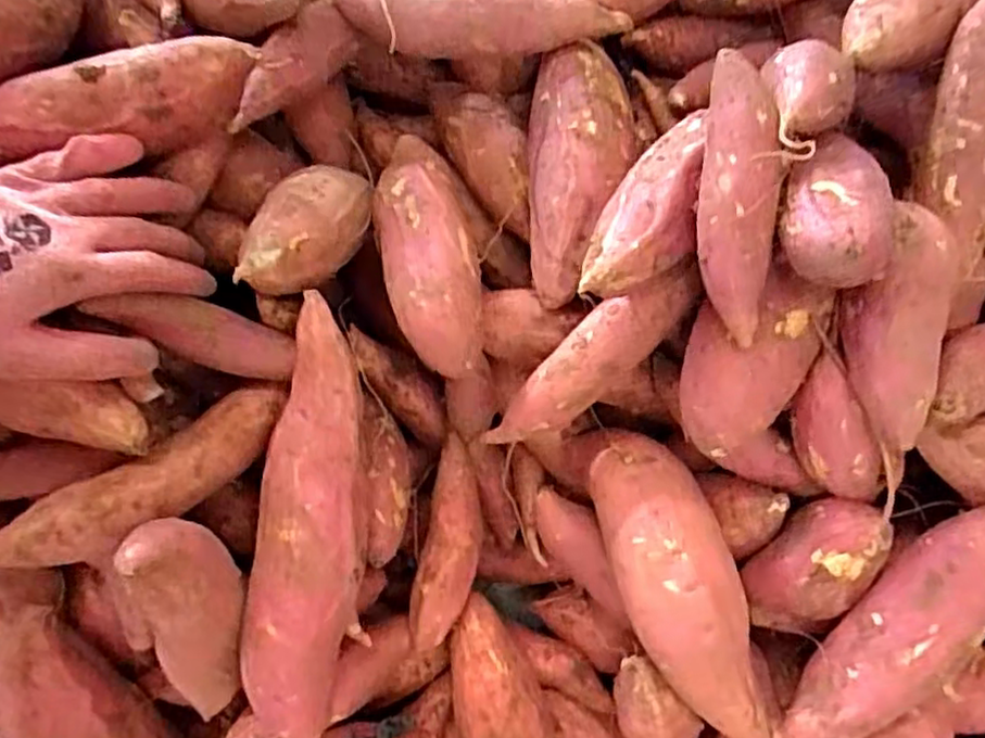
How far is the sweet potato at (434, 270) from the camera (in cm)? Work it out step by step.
Edges: (412, 161), (450, 379)
True size ≈ 12.4 cm
Size in the image = sqrt((450 - 412)^2 + (379 - 161)^2) = 221 px
Focal length ≈ 740 px
Distance = focal length * true size / size in the image = 740 * 12.4 / 221 = 41.5 cm
